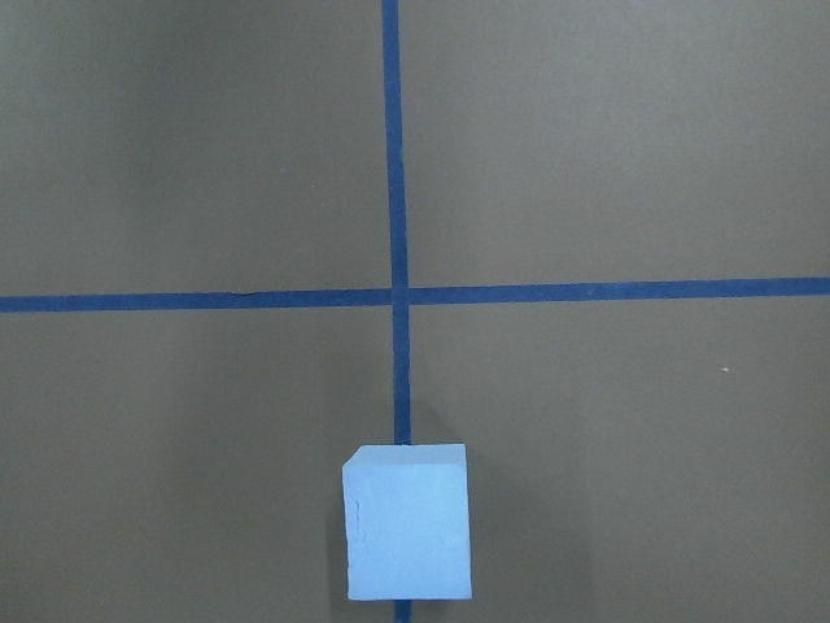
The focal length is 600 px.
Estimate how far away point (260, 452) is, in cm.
30.9
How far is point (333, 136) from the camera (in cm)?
31.8
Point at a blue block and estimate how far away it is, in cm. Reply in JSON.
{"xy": [405, 492], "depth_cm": 24.2}
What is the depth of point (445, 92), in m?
0.315
